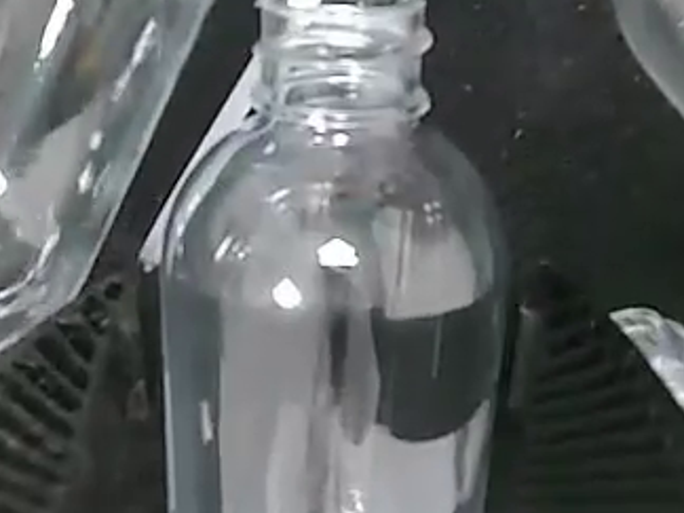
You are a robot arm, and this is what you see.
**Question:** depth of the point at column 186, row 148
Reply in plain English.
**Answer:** The point at column 186, row 148 has a depth from the camera of 12.6 cm.

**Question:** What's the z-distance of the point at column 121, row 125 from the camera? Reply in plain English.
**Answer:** The point at column 121, row 125 sits 10.6 cm from the camera.

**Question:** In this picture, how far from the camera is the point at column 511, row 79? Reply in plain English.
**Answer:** Measured from the camera, the point at column 511, row 79 is 12.6 cm away.

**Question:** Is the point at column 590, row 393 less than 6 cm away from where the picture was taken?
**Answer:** No.

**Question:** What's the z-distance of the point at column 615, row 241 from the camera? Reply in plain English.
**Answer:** From where the picture was taken, the point at column 615, row 241 is about 13.7 cm away.

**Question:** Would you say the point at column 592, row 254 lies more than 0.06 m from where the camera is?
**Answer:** Yes.

